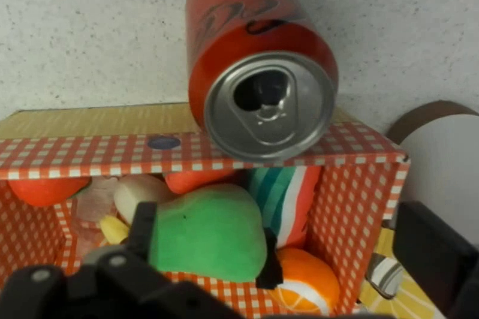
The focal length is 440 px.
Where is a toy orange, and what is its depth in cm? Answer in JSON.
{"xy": [309, 277], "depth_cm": 31.3}
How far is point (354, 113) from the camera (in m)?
0.32
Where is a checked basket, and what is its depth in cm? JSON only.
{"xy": [72, 158], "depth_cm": 24.0}
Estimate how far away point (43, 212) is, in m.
0.37
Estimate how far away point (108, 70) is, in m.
0.30
